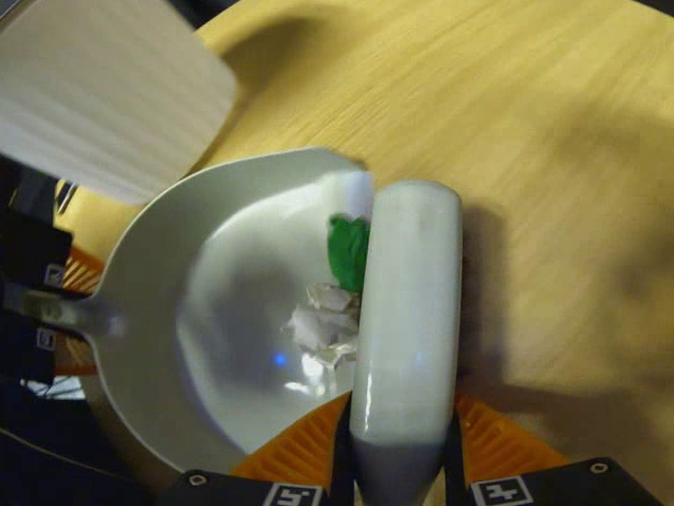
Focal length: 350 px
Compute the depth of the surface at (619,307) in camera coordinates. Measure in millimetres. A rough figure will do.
About 137 millimeters

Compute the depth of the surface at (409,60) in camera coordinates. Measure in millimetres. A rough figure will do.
About 248 millimeters

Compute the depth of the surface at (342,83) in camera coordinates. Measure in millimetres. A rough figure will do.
About 267 millimeters

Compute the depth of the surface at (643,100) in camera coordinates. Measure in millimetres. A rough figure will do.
About 150 millimeters

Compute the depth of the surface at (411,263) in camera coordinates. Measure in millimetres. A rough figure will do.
About 120 millimeters

